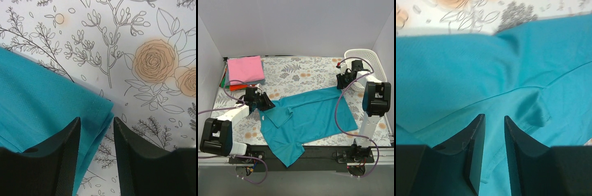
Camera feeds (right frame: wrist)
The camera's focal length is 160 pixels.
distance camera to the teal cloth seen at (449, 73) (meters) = 0.134
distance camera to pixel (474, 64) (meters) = 0.146
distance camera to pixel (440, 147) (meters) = 0.073
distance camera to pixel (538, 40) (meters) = 0.205
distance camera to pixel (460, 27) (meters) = 0.149
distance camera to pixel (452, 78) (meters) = 0.136
